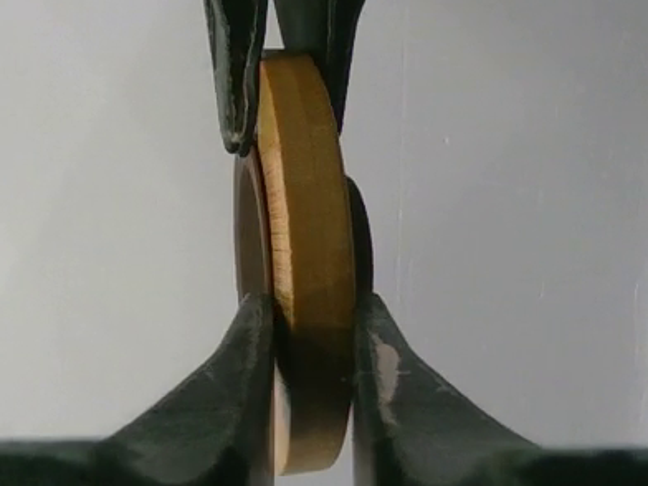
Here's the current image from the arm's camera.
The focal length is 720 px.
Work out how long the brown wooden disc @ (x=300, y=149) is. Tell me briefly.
It's 0.082 m long.

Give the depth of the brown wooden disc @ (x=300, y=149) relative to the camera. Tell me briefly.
It's roughly 0.134 m from the lens.

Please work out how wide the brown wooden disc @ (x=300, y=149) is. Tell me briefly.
Somewhere near 0.015 m.

